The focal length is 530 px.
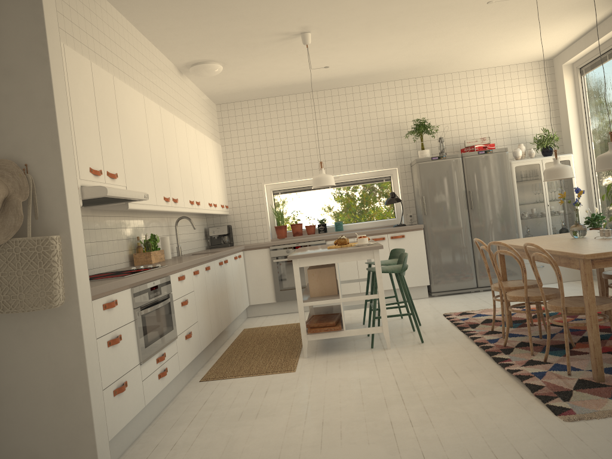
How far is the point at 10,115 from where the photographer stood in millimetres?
2368

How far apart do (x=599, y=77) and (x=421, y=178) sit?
2.37 m

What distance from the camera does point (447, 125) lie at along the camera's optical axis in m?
6.77

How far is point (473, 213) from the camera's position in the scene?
6.63 meters

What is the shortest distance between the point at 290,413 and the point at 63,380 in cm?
134

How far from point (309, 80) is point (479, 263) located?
313cm

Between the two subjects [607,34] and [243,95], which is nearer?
[607,34]

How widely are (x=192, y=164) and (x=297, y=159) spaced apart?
195 cm

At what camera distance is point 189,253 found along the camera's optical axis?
6.18 meters

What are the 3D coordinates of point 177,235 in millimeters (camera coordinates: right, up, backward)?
(-1372, -102, -5672)

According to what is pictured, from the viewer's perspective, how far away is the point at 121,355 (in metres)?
2.84

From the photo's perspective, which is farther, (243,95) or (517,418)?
(243,95)

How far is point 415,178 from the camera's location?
6.87 m

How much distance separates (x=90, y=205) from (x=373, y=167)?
429 centimetres

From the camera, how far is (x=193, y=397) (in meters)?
3.71

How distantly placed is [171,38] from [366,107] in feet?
10.5

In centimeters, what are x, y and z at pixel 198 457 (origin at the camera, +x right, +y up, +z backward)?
(-55, -118, -269)

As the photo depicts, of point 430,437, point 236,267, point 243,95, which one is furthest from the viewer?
point 243,95

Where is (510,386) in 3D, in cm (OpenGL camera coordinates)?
(122, -96, -317)

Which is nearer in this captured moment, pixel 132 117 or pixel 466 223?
pixel 132 117

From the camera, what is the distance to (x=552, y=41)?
6240mm

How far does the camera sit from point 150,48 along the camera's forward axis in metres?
4.72

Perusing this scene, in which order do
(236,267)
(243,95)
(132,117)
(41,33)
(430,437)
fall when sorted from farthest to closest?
(243,95)
(236,267)
(132,117)
(430,437)
(41,33)
